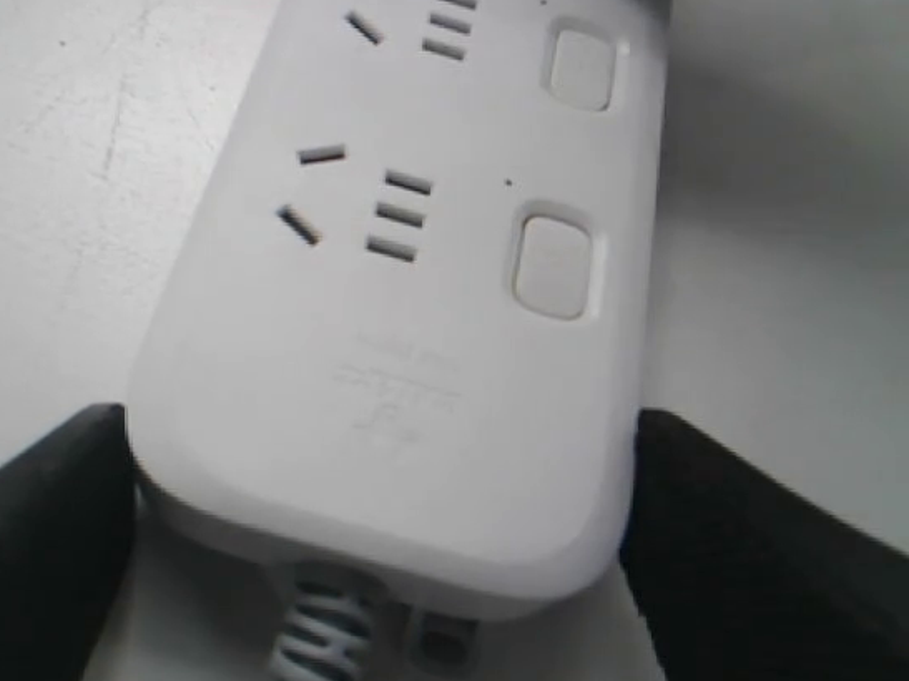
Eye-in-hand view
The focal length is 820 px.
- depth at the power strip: 11 centimetres.
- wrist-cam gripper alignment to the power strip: 0 centimetres to the right / 3 centimetres up.
